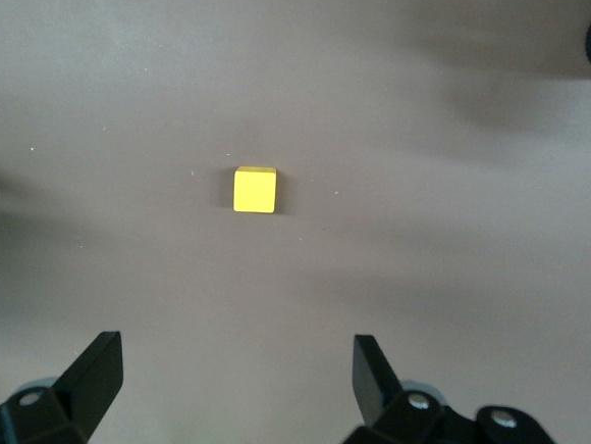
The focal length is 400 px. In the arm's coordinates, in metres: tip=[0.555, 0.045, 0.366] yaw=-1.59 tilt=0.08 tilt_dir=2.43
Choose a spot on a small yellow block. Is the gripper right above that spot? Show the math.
Small yellow block: at (255, 188)
Where the gripper would land: (269, 202)
Gap right in the image ≈ -0.017 m
Gap up in the image ≈ 0.018 m
Image right, in the arm's axes = (cos(yaw), sin(yaw)) = (cos(-1.59), sin(-1.59)) = (-0.019, -1.000)
Image up, in the arm's axes = (-sin(yaw), cos(yaw)) = (1.000, -0.019)
Move = gap right × image right + gap up × image up = -0.017 × (-0.019, -1.000) + 0.018 × (1.000, -0.019) = (0.018, 0.017) m
New position = tip + move = (0.555, 0.045) + (0.018, 0.017) = (0.573, 0.062) m
Distance to move = √(0.018² + 0.017²) = 0.025 m
Lined up (within 0.02 m)? 0.025 ≥ 0.02, so no
